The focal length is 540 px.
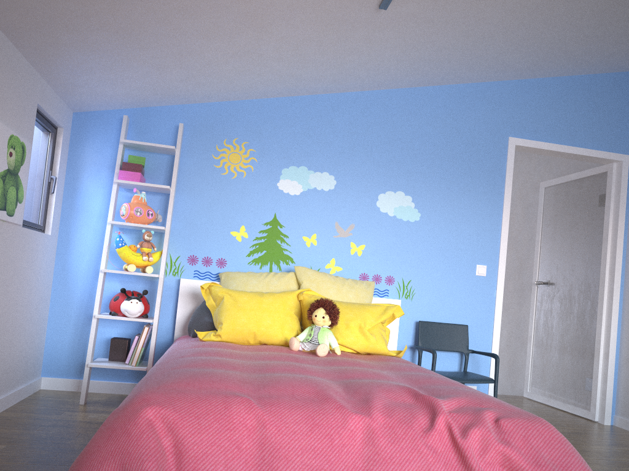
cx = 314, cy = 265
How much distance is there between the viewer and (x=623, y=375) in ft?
13.7

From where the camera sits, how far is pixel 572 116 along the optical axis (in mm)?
4252

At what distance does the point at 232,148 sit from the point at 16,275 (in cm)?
161

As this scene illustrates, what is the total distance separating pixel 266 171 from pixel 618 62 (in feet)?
9.12

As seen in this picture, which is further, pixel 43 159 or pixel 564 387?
pixel 564 387

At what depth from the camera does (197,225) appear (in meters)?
3.75

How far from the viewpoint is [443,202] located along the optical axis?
160 inches

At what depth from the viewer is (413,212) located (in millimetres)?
4013

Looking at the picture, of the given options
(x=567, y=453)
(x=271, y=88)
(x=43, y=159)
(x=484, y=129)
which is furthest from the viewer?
(x=484, y=129)

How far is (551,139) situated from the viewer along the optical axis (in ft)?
13.8

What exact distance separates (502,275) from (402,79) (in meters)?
1.62

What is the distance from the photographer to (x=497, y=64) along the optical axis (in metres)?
3.79

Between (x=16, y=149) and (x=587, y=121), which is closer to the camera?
(x=16, y=149)

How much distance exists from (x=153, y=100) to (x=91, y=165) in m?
0.60

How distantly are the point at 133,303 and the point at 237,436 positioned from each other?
6.20 feet

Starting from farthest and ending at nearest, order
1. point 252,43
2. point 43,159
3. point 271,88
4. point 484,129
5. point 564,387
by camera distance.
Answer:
1. point 564,387
2. point 484,129
3. point 271,88
4. point 43,159
5. point 252,43

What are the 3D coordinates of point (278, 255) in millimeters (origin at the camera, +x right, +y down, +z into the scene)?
(-254, -70, 3839)

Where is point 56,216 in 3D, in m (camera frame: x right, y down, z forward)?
(-1.67, -0.32, 3.52)

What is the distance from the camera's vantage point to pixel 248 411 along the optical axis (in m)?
1.72

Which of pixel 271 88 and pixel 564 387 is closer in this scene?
pixel 271 88

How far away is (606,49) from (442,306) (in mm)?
2118

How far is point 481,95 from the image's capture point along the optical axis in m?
4.13

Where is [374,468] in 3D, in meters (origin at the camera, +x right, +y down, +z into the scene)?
(0.19, 0.63, 1.68)
